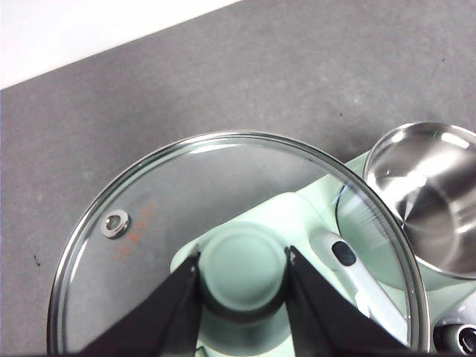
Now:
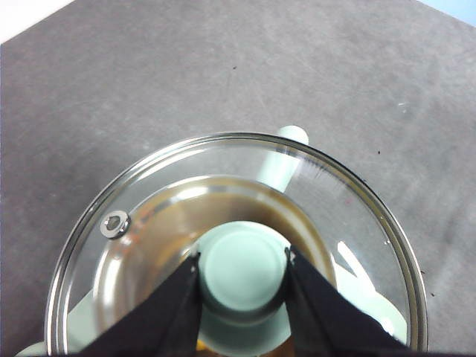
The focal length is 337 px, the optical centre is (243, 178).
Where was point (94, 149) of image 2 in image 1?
[318, 90]
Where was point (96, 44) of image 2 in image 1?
[333, 11]
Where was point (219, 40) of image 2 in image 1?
[434, 33]
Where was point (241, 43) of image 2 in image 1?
[454, 41]
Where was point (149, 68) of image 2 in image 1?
[371, 41]
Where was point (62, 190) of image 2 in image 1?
[290, 112]
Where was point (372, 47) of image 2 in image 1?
out of view
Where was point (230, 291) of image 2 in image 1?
moved
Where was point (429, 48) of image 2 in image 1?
out of view
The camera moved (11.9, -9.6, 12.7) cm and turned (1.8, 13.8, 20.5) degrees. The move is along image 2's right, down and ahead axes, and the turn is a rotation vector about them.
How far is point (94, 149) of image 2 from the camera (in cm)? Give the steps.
Same point in image 1: (318, 90)
Lens distortion: small
With the camera's turn undone = (318, 90) rotated by (-1.8, -13.8, -20.5) degrees = (204, 96)
Disparity in x = 204 − 94 = 110 px
Pixels from centre = 204 − 243 = -39 px
Depth = (focal length × move right − pixels from centre × move ahead) / disparity = (337 × 11.9 − (-39) × 12.7) / 110 = (4010.3 − (-495.3)) / 110 = 4505.6 / 110 = 41.0 cm
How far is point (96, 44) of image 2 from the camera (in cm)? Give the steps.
Same point in image 1: (333, 11)
Lens distortion: small
With the camera's turn undone = (333, 11) rotated by (-1.8, -13.8, -20.5) degrees = (191, 20)
Disparity in x = 191 − 96 = 95 px
Pixels from centre = 191 − 243 = -52 px
Depth = (focal length × move right − pixels from centre × move ahead) / disparity = (337 × 11.9 − (-52) × 12.7) / 95 = (4010.3 − (-660.4)) / 95 = 4670.7 / 95 = 49.2 cm
